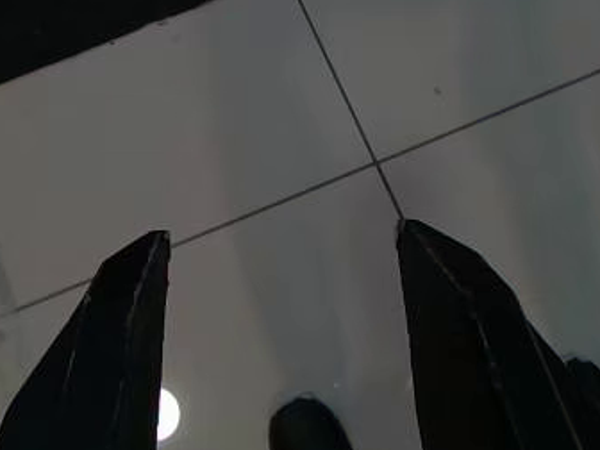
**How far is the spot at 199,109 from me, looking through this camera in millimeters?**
705

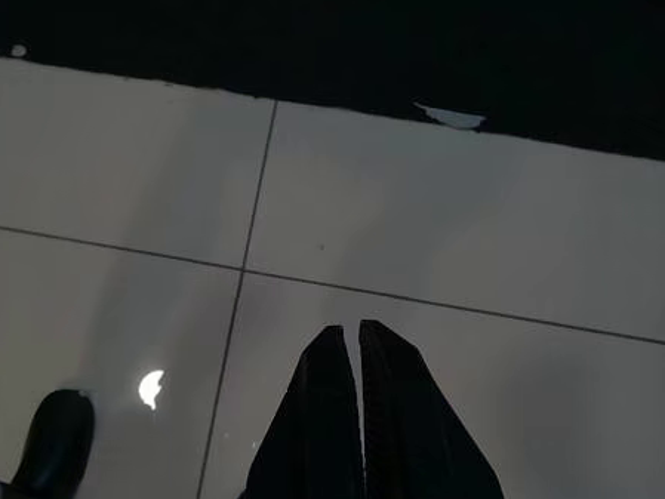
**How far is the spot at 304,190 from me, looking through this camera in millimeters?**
722

